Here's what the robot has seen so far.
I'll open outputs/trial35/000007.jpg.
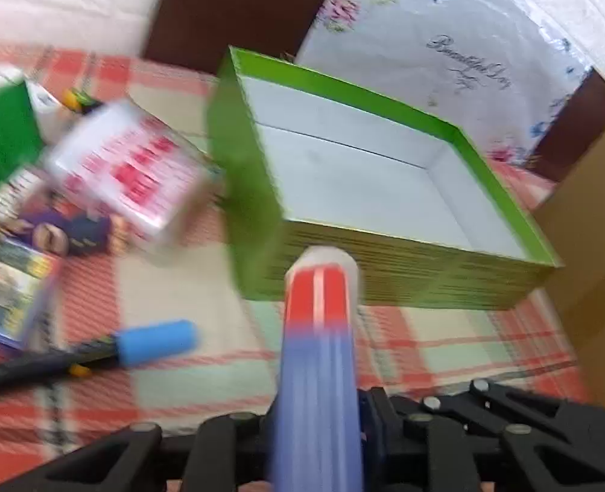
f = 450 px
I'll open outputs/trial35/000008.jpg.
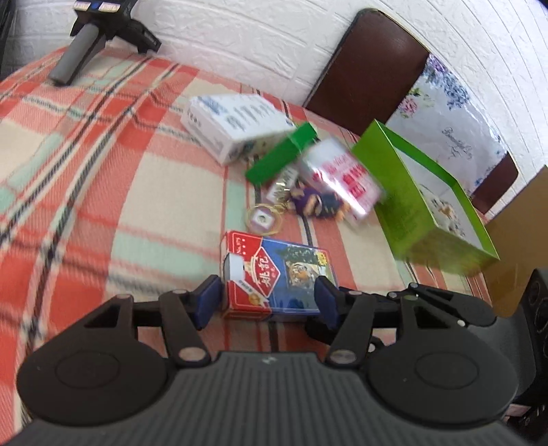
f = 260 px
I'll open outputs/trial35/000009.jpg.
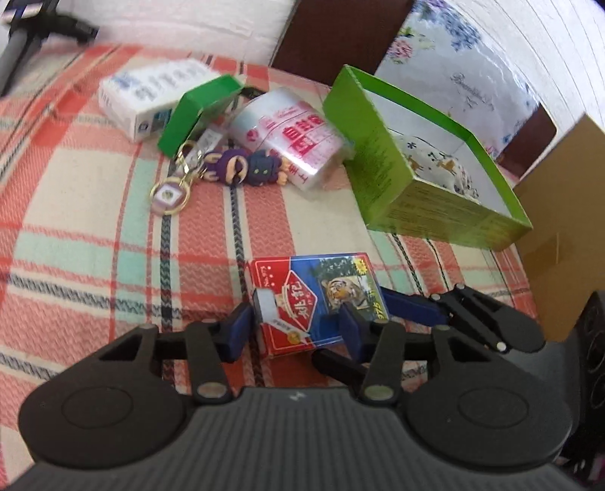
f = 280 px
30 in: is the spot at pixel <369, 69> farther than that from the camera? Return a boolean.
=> False
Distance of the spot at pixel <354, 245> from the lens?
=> 8.8 in.
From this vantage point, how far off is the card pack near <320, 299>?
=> 6.2 in.
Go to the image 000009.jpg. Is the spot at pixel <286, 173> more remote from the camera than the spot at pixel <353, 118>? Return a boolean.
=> False
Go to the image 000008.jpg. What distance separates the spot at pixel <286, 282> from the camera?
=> 6.1 in.
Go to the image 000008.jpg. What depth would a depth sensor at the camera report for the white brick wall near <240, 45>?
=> 14.4 in.
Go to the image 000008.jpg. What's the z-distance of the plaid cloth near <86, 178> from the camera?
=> 6.0 in.
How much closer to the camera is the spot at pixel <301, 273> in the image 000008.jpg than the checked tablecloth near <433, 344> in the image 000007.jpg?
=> 5.8 in.
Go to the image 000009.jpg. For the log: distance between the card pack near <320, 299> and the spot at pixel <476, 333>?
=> 4.1 in.
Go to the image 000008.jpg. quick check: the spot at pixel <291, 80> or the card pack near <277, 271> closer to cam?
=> The card pack near <277, 271>.
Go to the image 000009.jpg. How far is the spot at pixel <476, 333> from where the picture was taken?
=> 5.7 in.
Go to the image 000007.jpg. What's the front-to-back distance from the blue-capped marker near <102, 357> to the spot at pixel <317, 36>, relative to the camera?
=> 11.4 in.
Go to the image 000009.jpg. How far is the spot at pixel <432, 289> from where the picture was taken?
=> 9.1 in.
